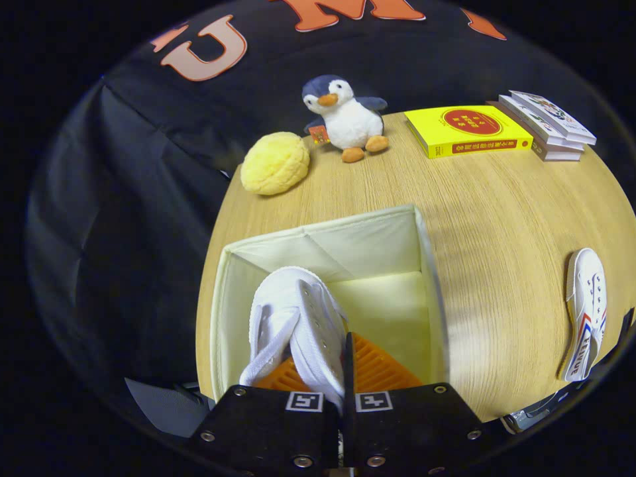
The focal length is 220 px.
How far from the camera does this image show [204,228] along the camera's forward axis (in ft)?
2.711

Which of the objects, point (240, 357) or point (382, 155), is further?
point (382, 155)

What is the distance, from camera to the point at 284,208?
463 mm

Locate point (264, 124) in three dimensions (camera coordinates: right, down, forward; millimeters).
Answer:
(-205, -476, 679)

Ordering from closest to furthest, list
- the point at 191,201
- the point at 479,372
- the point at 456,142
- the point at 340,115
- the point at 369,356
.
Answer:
the point at 369,356 → the point at 479,372 → the point at 456,142 → the point at 340,115 → the point at 191,201

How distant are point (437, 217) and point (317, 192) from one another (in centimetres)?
24.5

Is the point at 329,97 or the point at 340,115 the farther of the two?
the point at 340,115

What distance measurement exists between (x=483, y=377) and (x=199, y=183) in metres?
1.047

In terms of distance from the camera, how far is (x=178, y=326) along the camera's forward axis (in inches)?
28.21

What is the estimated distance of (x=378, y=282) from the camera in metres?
0.279

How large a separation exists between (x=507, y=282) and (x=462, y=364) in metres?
0.141

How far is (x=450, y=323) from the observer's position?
8.68 inches

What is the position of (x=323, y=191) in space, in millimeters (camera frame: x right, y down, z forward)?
(10, -109, 434)

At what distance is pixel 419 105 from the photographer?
1.582 ft

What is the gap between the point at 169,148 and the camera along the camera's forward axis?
25.38 inches

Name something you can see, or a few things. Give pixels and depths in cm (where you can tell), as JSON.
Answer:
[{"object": "white canvas shoe", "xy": [299, 324]}, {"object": "penguin soft toy", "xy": [346, 119], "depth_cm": 36.9}, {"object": "round yellow plush", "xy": [274, 163], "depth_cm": 40.4}, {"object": "yellow book", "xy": [467, 130], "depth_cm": 30.7}, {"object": "open storage box", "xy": [252, 248], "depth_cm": 20.1}, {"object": "wooden worktop", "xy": [505, 232], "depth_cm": 23.6}]

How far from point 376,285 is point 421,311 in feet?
0.241

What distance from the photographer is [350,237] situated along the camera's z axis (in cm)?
18.1
